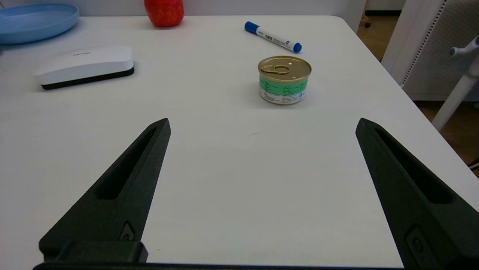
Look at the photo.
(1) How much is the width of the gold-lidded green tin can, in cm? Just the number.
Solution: 6.7
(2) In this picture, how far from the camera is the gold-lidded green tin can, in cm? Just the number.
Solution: 32.8
